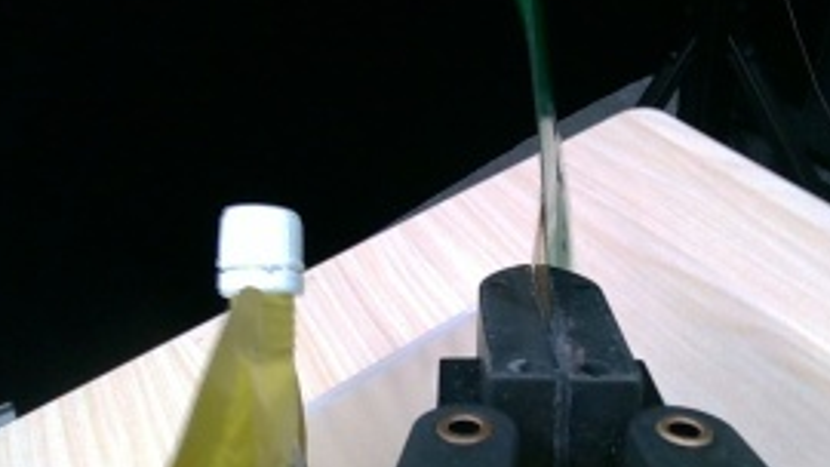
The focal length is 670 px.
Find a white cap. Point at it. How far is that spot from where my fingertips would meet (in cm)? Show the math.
Where the fingertips would meet: at (519, 322), depth ≈ 11.2 cm
White cap: at (262, 253), depth ≈ 16.1 cm
Forward = object depth - fingertip depth = 16.1 - 11.2 = 4.9 cm
Right of the fingertips ≈ -5.8 cm
Down from the fingertips ≈ -1.3 cm
Distance = sqrt(forward^2 + right^2 + down^2) = sqrt(4.9^2 + (-5.8)^2 + (-1.3)^2) = 7.7 cm
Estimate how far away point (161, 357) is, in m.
0.41
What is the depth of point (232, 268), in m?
0.16
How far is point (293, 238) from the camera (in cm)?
16.8
